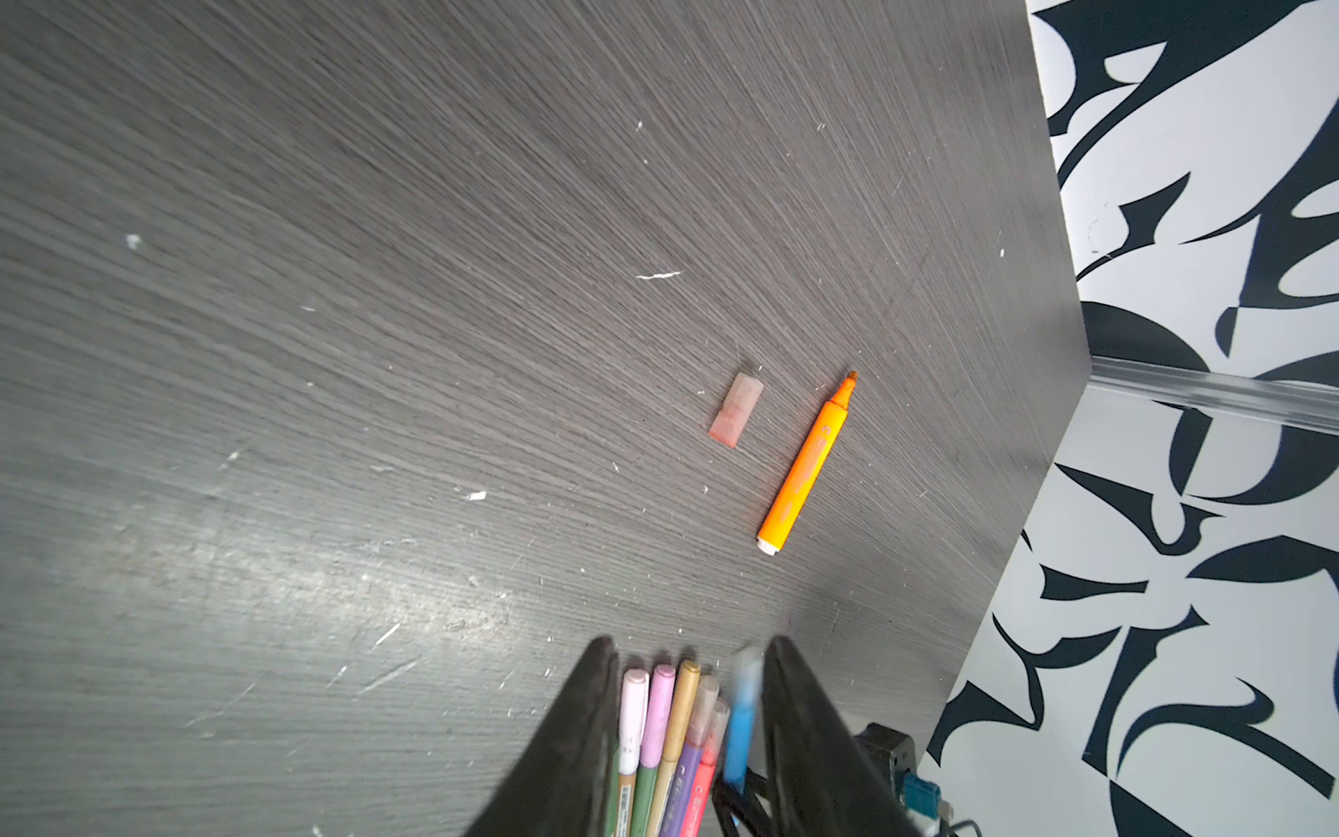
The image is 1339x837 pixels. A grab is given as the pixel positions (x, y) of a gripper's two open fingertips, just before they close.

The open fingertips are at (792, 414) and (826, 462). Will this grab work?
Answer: Yes

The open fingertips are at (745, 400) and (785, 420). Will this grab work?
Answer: No

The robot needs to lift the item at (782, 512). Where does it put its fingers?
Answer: [[772, 451], [818, 481]]

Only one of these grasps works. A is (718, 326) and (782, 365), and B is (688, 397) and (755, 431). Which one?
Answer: B

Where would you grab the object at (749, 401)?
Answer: [[693, 384], [759, 425]]

